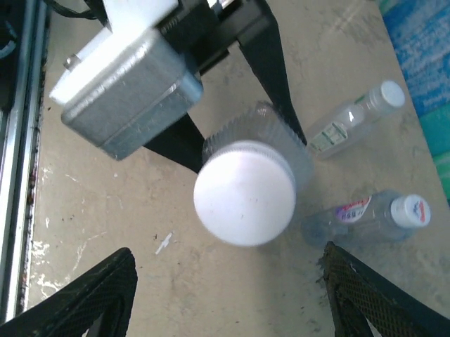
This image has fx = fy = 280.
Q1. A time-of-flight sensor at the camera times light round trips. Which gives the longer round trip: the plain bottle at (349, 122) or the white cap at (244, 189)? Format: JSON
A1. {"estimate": "the plain bottle"}

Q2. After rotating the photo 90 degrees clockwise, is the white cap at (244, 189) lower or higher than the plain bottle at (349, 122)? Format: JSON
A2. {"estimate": "higher"}

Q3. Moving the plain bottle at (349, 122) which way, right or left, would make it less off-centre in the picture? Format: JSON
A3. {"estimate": "left"}

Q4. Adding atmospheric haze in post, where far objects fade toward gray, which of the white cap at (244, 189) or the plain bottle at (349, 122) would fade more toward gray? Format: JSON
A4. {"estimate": "the plain bottle"}

